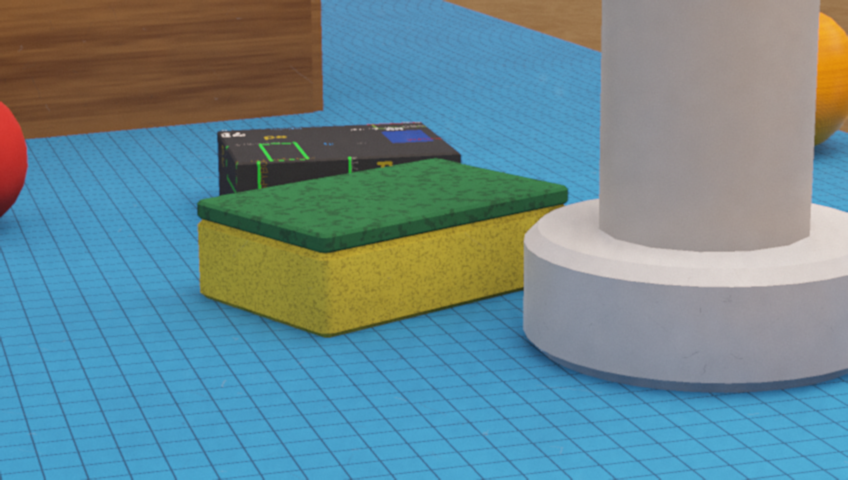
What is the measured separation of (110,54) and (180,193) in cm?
16.1

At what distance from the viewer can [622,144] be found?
0.52 m

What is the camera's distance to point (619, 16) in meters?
0.52

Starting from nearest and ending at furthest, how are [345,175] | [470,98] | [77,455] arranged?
[77,455] → [345,175] → [470,98]

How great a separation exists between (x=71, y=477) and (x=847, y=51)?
0.48 metres

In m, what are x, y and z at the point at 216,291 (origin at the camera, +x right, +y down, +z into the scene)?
(-0.067, 0.017, 0.597)

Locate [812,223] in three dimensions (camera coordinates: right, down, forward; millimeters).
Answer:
(115, -5, 550)

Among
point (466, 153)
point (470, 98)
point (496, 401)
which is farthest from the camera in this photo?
point (470, 98)

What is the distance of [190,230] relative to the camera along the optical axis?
2.299 ft

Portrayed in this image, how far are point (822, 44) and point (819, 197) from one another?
90 millimetres

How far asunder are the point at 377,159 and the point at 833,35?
23.8 centimetres

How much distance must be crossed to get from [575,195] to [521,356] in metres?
0.23

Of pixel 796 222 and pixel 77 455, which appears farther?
pixel 796 222

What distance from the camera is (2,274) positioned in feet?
2.09

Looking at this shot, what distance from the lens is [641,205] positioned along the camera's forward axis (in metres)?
0.52

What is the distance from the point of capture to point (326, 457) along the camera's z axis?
1.507 feet

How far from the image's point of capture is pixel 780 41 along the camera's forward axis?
0.51m

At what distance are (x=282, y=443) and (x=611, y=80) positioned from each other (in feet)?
0.47

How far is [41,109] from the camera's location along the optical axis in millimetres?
891

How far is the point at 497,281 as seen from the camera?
1.971 ft

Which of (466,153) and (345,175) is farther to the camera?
(466,153)

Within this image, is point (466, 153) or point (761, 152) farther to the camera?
point (466, 153)

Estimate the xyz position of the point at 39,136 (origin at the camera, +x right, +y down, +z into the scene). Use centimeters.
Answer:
(-18.5, -5.0, 89.3)
